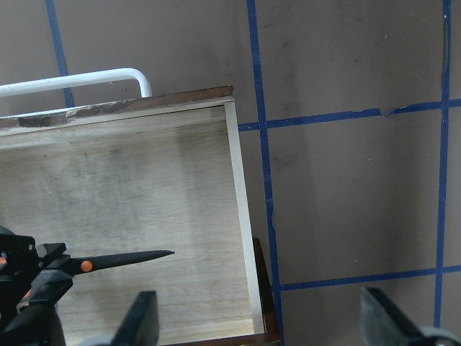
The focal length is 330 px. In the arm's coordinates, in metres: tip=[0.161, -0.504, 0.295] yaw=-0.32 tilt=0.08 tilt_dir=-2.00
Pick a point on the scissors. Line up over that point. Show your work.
Scissors: pixel (119, 260)
Spot straight below the gripper: (247, 211)
Offset right in the image ≈ -0.116 m
Offset up in the image ≈ -0.043 m
Image right, in the arm's axes = (cos(yaw), sin(yaw)) = (cos(-0.32), sin(-0.32)) = (0.949, -0.315)
Image up, in the arm's axes = (-sin(yaw), cos(yaw)) = (0.315, 0.949)
Move = offset right × image right + offset up × image up = -0.116 × (0.949, -0.315) + (-0.043) × (0.315, 0.949) = (-0.124, -0.004) m
Target = tip + move = (0.161, -0.504) + (-0.124, -0.004) = (0.037, -0.508) m
Distance to move = √((-0.124)² + (-0.004)²) = 0.124 m
Already lined up (within 0.02 m)? 0.124 ≥ 0.02, so no
